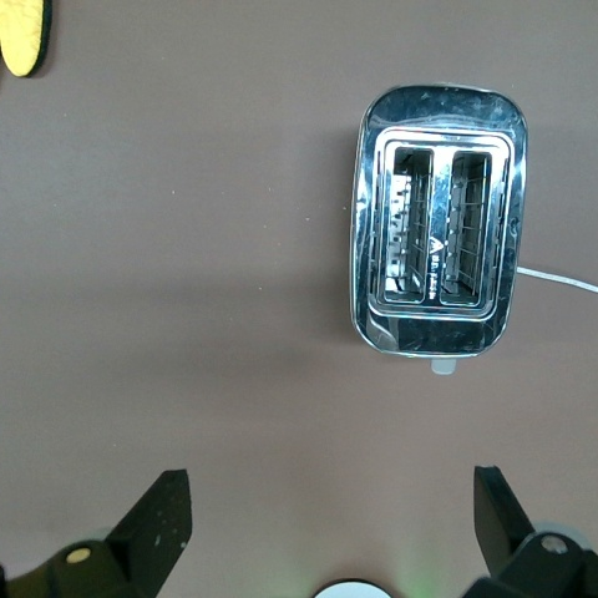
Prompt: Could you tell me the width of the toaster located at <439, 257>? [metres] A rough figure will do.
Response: The estimated width of the toaster located at <439, 257> is 0.16 metres.

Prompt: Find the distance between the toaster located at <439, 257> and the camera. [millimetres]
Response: The distance from the camera to the toaster located at <439, 257> is 442 millimetres.

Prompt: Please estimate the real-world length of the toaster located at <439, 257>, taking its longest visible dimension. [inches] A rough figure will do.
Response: Based on the photo, the length of the toaster located at <439, 257> is estimated at 10 inches.

